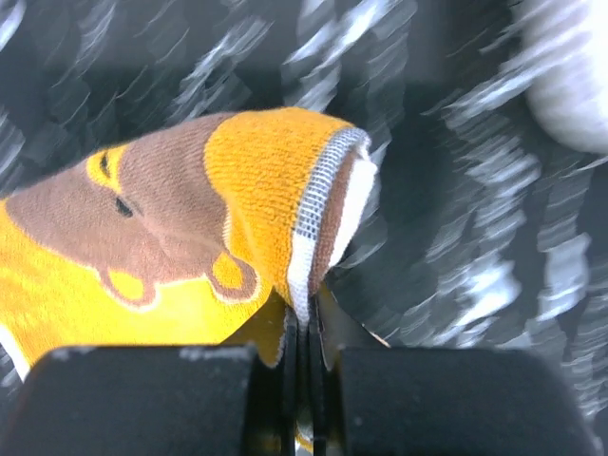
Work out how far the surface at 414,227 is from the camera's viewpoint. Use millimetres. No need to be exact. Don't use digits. two hundred forty-four millimetres
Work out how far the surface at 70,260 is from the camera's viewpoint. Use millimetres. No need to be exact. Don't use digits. one hundred ninety-nine millimetres
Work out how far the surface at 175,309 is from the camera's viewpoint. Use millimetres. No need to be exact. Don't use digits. one hundred eighty-eight millimetres
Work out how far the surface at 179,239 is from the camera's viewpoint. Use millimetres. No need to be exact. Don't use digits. one hundred seventy millimetres
